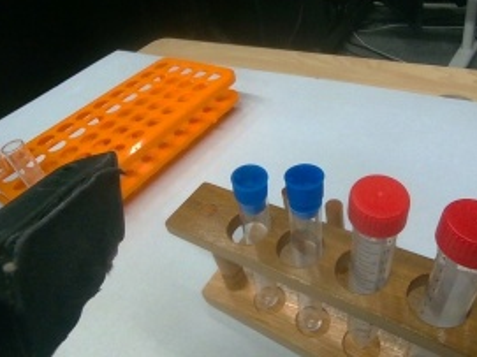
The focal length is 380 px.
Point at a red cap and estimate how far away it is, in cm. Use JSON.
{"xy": [465, 233], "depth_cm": 11.4}
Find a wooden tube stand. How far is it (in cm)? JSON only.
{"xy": [203, 220], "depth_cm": 20.1}
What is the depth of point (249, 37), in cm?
164.5
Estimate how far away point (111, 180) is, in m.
0.079
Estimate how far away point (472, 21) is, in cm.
152.9
